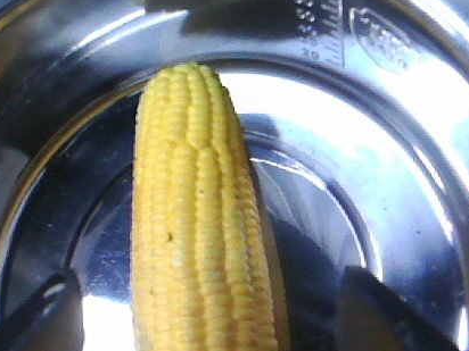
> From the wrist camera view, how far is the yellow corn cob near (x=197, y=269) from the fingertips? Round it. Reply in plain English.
Distance from the fingertips to the yellow corn cob near (x=197, y=269): 5 cm.
